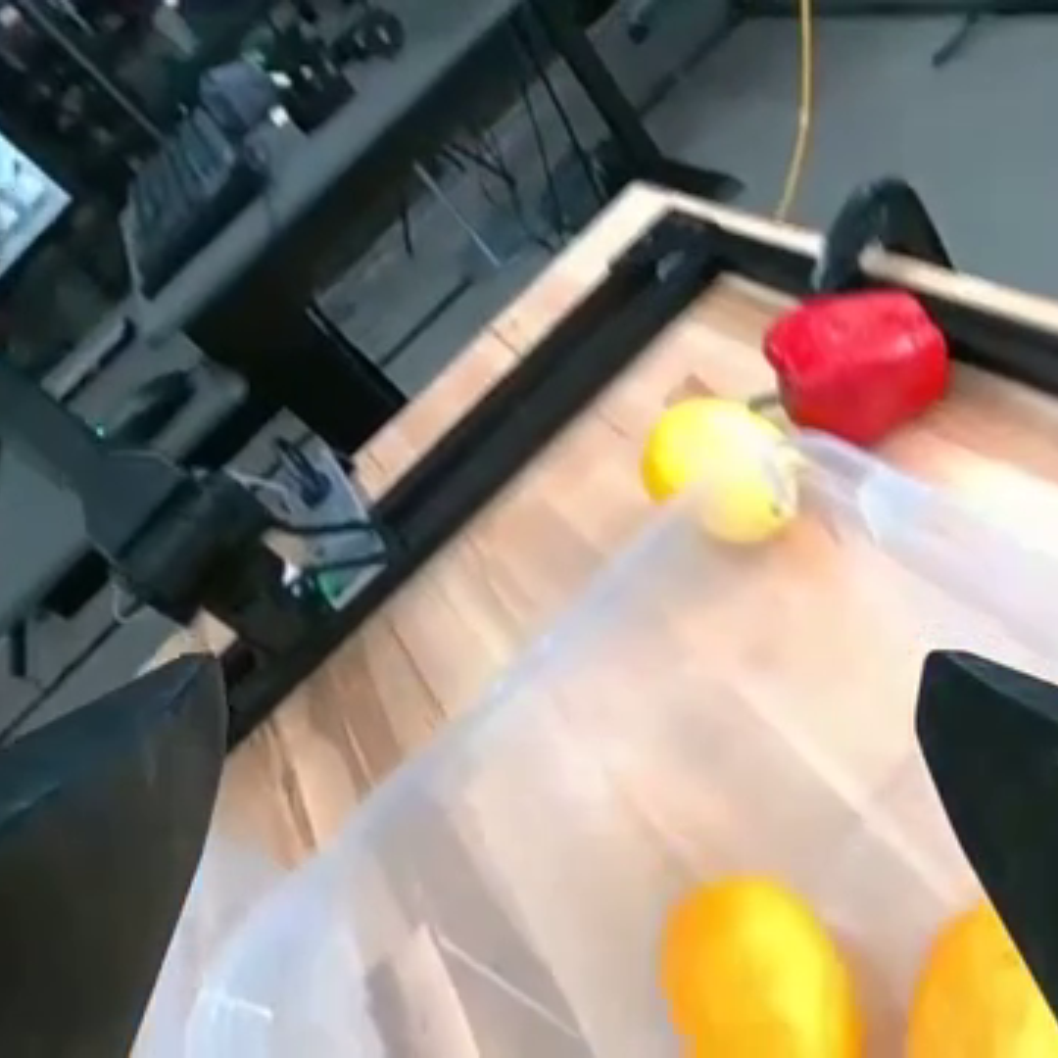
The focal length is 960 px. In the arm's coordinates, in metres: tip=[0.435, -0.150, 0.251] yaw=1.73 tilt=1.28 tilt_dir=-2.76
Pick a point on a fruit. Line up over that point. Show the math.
Fruit: pixel (756, 974)
Spot straight below the gripper: below the image
Gap right in the image ≈ -0.057 m
Gap up in the image ≈ 0.047 m
Image right, in the arm's axes = (cos(yaw), sin(yaw)) = (cos(1.73), sin(1.73)) = (-0.159, 0.987)
Image up, in the arm's axes = (-sin(yaw), cos(yaw)) = (-0.987, -0.159)
Move = gap right × image right + gap up × image up = -0.057 × (-0.159, 0.987) + 0.047 × (-0.987, -0.159) = (-0.037, -0.064) m
New position = tip + move = (0.435, -0.150) + (-0.037, -0.064) = (0.398, -0.214) m
Distance to move = √((-0.037)² + (-0.064)²) = 0.074 m
Lined up already (within 0.02 m)? 0.074 ≥ 0.02, so no
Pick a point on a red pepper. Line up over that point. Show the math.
Red pepper: pixel (853, 348)
Spot straight below the gripper: below the image
Gap right in the image ≈ 0.039 m
Gap up in the image ≈ 0.302 m
Image right, in the arm's axes = (cos(yaw), sin(yaw)) = (cos(1.73), sin(1.73)) = (-0.159, 0.987)
Image up, in the arm's axes = (-sin(yaw), cos(yaw)) = (-0.987, -0.159)
Move = gap right × image right + gap up × image up = 0.039 × (-0.159, 0.987) + 0.302 × (-0.987, -0.159) = (-0.304, -0.010) m
New position = tip + move = (0.435, -0.150) + (-0.304, -0.010) = (0.131, -0.160) m
Distance to move = √((-0.304)² + (-0.010)²) = 0.304 m
Lined up already (within 0.02 m)? 0.304 ≥ 0.02, so no
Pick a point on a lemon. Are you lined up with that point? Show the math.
Lemon: pixel (715, 451)
Spot straight below the gripper: below the image
Gap right in the image ≈ -0.033 m
Gap up in the image ≈ 0.277 m
Image right, in the arm's axes = (cos(yaw), sin(yaw)) = (cos(1.73), sin(1.73)) = (-0.159, 0.987)
Image up, in the arm's axes = (-sin(yaw), cos(yaw)) = (-0.987, -0.159)
Move = gap right × image right + gap up × image up = -0.033 × (-0.159, 0.987) + 0.277 × (-0.987, -0.159) = (-0.268, -0.077) m
New position = tip + move = (0.435, -0.150) + (-0.268, -0.077) = (0.167, -0.227) m
Distance to move = √((-0.268)² + (-0.077)²) = 0.279 m
Lined up (within 0.02 m)? 0.279 ≥ 0.02, so no
